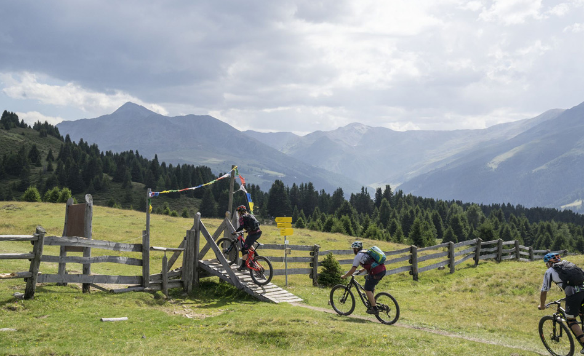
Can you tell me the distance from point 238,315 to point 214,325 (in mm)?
1493

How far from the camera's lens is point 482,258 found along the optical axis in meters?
29.7

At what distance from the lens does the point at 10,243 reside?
26175mm

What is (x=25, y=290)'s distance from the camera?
481 inches

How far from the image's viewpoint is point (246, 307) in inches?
569

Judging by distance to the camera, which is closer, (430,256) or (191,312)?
(191,312)

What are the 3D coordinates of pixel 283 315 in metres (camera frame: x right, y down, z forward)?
(-0.27, 4.24, 12.77)

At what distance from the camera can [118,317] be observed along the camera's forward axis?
11.6m

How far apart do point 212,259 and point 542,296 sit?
12.6 metres

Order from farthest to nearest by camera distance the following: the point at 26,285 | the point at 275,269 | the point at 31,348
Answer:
the point at 275,269 > the point at 26,285 > the point at 31,348

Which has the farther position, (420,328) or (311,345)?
(420,328)

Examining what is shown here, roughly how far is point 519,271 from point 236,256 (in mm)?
15503

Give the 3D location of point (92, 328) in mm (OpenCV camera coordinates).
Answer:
(-5063, 3802, 10390)

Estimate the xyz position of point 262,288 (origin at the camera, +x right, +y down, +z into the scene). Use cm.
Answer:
(-122, 451, 1685)

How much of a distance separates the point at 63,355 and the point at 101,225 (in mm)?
37317

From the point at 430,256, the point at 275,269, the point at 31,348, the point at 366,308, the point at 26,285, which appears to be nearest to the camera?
the point at 31,348

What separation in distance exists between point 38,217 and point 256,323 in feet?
133

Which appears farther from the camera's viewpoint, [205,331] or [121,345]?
[205,331]

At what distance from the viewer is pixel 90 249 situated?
1429cm

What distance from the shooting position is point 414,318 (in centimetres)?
1473

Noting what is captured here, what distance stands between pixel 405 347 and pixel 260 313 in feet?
15.8

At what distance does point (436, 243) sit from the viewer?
230 feet

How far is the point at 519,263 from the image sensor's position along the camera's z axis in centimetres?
2837
